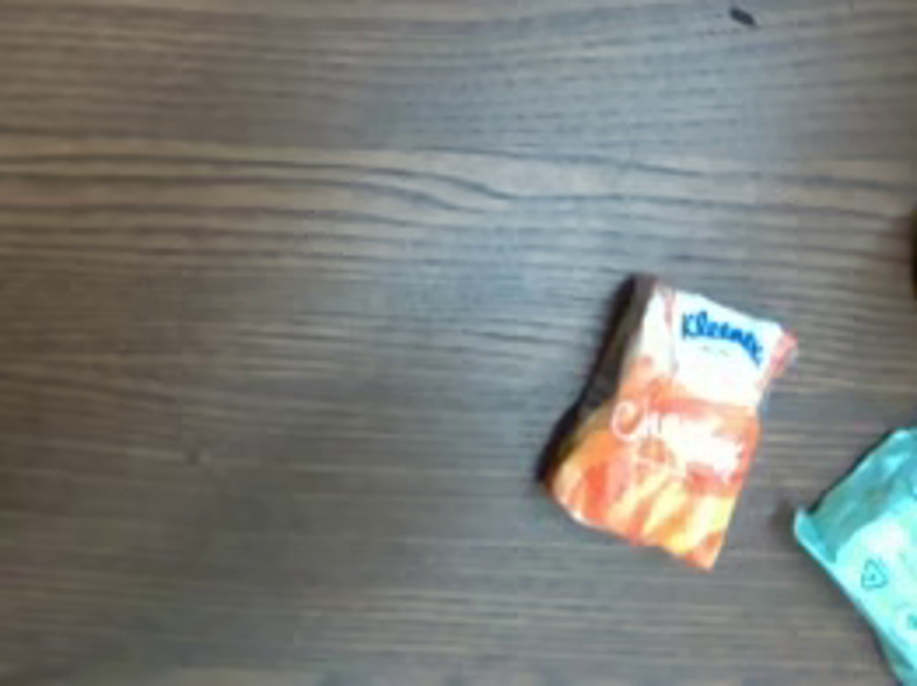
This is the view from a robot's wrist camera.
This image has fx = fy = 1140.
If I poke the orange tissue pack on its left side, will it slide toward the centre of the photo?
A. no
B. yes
A. no
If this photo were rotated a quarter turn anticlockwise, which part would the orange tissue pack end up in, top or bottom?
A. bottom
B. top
B. top
